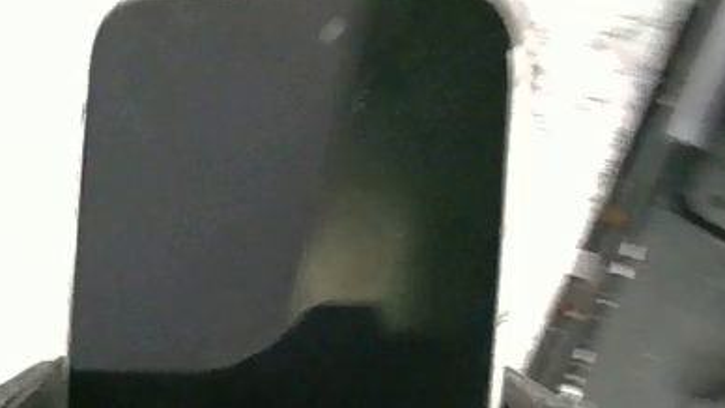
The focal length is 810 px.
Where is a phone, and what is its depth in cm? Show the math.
Position in the image: (296, 118)
Opposite edges: (70, 334), (489, 356)
Apparent size = √((489 - 70)² + (356 - 334)²) = 420 px
Actual size ≈ 6.7 cm
Depth = focal length · actual size / apparent size = 810 · 6.7 / 420 = 12.9 cm
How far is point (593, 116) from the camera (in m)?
0.348
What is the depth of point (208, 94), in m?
0.127
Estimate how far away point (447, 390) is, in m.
0.115
